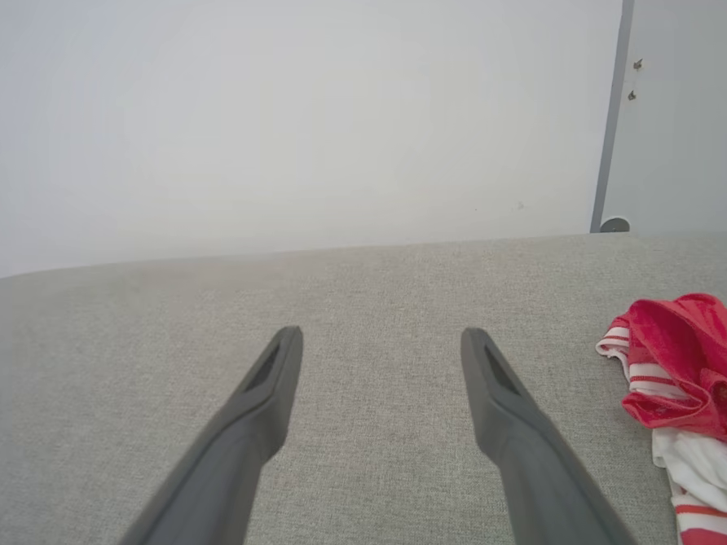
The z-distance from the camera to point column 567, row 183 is 0.56 m.
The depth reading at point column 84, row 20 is 0.56 m.
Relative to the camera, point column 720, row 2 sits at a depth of 0.43 m.
